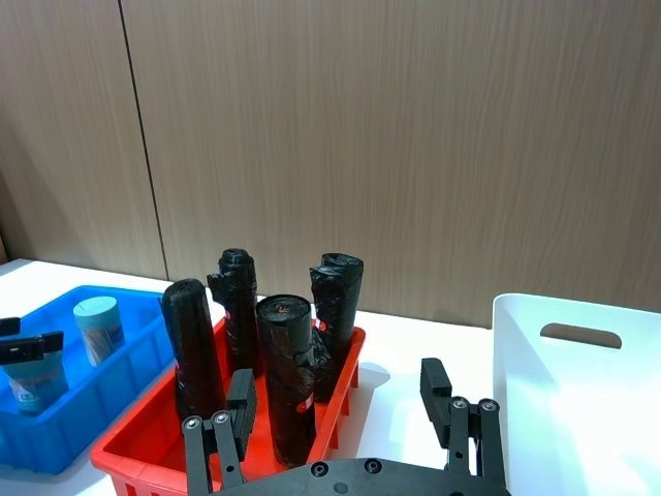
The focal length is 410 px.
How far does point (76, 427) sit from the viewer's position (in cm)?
38.5

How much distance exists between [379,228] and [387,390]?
0.757 ft

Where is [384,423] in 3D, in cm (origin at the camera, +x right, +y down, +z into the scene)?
(6.0, 18.8, 43.7)

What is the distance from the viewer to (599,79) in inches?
17.86

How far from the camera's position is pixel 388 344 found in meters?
0.573

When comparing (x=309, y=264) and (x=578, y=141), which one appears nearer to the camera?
(x=578, y=141)

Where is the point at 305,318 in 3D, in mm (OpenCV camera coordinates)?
(-19, 57, 330)

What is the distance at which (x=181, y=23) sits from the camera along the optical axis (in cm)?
58.6

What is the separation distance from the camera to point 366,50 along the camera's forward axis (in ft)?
1.709

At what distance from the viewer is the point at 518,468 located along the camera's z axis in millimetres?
385

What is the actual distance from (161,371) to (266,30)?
1.549 feet

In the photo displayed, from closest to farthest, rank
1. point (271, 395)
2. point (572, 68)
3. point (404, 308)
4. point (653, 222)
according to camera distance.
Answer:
point (271, 395) < point (572, 68) < point (653, 222) < point (404, 308)

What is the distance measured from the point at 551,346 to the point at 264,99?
0.492m

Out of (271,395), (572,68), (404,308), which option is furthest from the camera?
(404,308)

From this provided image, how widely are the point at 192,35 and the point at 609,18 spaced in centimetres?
52.6

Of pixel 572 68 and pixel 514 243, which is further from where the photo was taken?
pixel 514 243

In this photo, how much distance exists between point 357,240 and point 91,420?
40.1 centimetres

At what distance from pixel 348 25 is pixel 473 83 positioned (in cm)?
17.5

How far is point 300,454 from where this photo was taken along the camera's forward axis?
0.372 metres

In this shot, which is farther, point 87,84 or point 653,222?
point 87,84

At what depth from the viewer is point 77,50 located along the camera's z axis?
64.9 centimetres

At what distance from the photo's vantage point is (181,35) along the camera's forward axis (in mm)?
592

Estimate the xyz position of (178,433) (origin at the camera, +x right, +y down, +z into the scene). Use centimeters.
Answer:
(-15.5, 19.0, 41.5)
